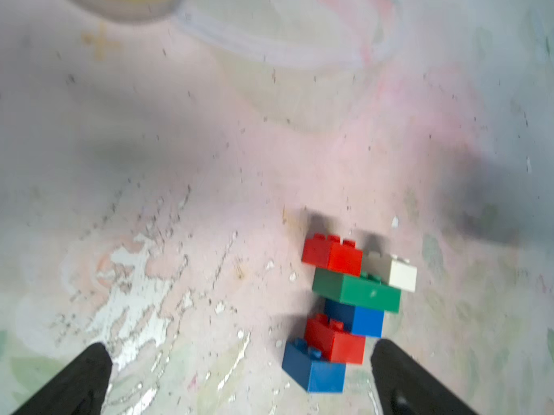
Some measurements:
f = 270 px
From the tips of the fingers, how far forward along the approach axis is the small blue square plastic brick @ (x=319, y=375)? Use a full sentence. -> The remaining forward travel before the fingers are even with the small blue square plastic brick @ (x=319, y=375) is 2.1 inches.
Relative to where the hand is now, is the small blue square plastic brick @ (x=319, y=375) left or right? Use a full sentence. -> From the hand's current position, the small blue square plastic brick @ (x=319, y=375) is to the right.
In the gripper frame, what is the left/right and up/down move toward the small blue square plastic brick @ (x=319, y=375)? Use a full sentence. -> To line the gripper up with the small blue square plastic brick @ (x=319, y=375) in its own frame, it should move 2.2 inches to the right and 4.2 inches down.
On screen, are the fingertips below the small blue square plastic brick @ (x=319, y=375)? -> No.
